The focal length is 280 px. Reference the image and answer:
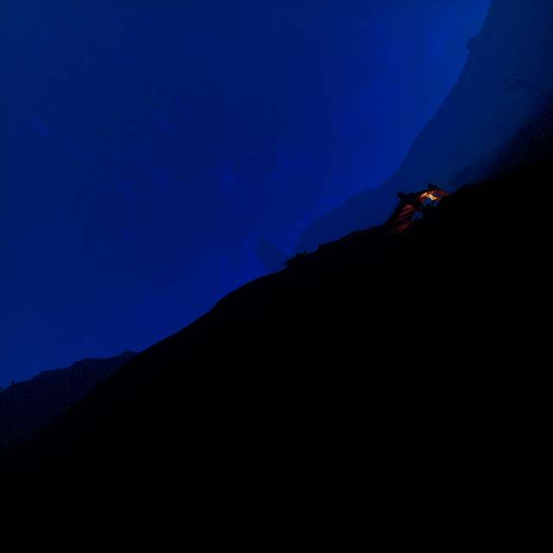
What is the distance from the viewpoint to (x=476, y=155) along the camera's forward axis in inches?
2448

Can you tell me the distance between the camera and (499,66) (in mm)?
66500

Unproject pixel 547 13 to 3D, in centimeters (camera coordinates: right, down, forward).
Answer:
(4905, -4764, 5006)

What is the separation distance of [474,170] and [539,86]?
17.4 metres

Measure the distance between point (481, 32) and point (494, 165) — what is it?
73.3m

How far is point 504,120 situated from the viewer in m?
58.3

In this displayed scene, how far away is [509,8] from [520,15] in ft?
35.4

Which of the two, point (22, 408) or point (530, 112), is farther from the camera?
point (530, 112)

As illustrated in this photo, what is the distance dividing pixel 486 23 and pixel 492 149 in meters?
49.3

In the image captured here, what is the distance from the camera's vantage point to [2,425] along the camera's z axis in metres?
21.6

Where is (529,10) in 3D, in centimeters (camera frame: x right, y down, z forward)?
(5116, -5378, 5597)

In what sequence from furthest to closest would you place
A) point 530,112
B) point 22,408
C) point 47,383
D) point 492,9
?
1. point 492,9
2. point 530,112
3. point 47,383
4. point 22,408

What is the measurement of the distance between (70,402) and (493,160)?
57.0m

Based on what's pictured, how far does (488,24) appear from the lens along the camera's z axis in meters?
71.8

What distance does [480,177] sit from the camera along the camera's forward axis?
38.5 meters

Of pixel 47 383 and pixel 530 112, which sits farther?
pixel 530 112

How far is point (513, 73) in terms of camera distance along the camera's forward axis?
59.9 meters

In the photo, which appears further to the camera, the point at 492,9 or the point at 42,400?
the point at 492,9

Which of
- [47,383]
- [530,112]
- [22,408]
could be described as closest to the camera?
[22,408]

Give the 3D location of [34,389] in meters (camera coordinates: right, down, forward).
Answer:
(-22.75, 10.58, 25.95)

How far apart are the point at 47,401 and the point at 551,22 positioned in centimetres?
9055

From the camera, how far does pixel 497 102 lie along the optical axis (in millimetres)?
67062

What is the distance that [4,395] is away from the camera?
2569cm
